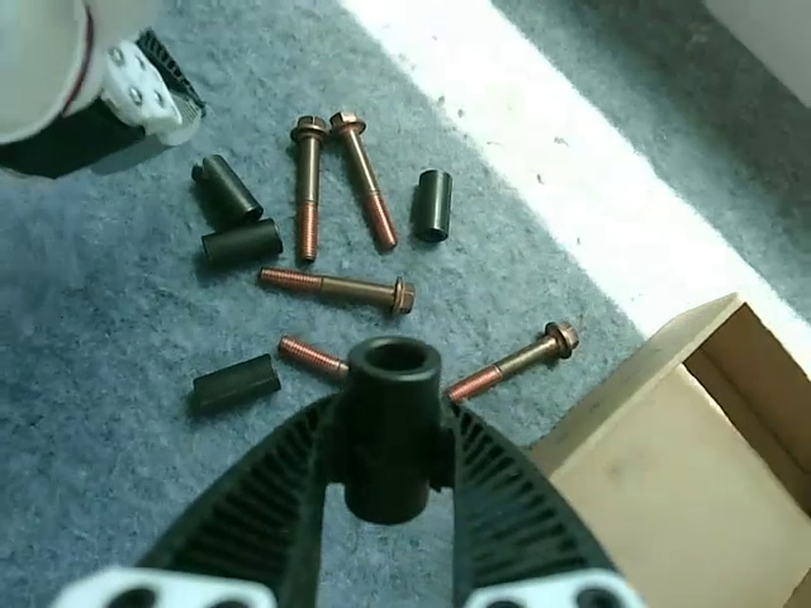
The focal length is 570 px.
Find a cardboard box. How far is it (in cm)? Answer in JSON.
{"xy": [682, 459], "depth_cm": 30.3}
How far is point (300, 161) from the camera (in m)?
0.291
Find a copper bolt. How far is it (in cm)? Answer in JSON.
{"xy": [347, 126], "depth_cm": 29.6}
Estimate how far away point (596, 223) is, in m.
0.334
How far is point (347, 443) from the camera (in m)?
0.115
